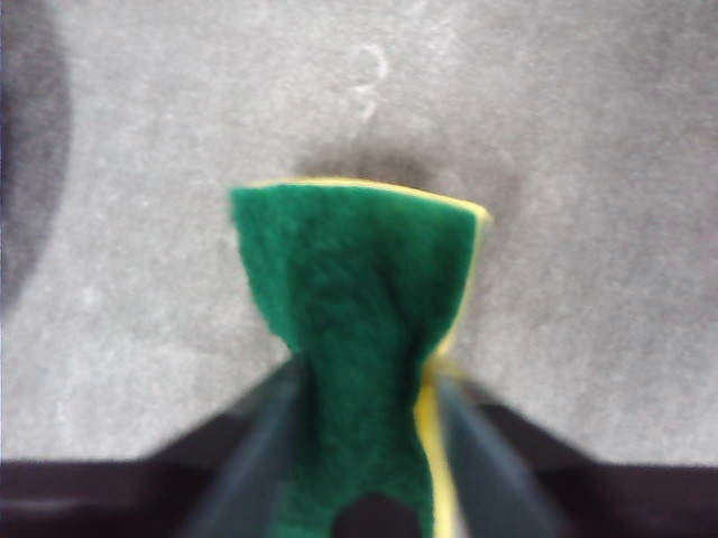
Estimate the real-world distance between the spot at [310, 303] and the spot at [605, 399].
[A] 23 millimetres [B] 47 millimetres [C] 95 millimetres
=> C
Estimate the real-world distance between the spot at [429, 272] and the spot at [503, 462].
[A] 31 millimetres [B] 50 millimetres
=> B
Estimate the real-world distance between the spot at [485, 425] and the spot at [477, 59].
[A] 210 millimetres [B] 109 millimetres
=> B
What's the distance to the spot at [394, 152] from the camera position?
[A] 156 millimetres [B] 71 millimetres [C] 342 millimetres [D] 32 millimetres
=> A
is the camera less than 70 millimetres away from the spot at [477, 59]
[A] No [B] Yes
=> A
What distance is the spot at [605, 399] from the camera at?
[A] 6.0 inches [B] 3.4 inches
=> A
